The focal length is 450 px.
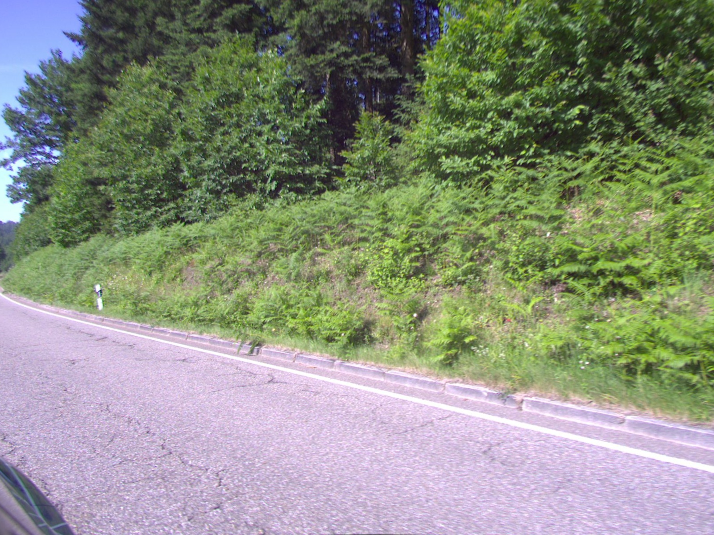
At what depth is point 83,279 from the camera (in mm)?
22383

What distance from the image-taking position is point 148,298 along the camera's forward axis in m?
13.4

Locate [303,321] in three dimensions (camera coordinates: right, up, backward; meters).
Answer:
(-1.00, -0.97, -8.37)

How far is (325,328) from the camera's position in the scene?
25.2ft

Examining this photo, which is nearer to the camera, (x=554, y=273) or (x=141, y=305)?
(x=554, y=273)

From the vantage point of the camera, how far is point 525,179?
26.9 feet

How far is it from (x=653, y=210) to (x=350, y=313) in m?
4.90

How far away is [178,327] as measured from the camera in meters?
11.7

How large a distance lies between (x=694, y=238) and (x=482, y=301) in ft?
9.27

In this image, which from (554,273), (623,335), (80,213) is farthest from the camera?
(80,213)

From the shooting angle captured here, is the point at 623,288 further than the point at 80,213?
No

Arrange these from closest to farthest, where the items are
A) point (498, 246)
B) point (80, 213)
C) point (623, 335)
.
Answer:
1. point (623, 335)
2. point (498, 246)
3. point (80, 213)

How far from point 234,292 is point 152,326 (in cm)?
272

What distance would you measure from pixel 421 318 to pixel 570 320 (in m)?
2.24

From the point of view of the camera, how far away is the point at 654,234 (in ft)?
16.7

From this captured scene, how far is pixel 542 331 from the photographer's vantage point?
576 cm

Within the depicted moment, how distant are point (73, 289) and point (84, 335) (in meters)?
10.2

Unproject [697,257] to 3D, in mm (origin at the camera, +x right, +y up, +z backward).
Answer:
(4029, 121, -5095)

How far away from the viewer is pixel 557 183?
7430 mm

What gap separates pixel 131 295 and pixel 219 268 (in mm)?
4868

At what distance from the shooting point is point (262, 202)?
1669cm

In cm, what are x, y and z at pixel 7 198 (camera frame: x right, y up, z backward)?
(-3801, 736, -5011)

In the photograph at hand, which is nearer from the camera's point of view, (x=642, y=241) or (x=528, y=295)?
(x=642, y=241)
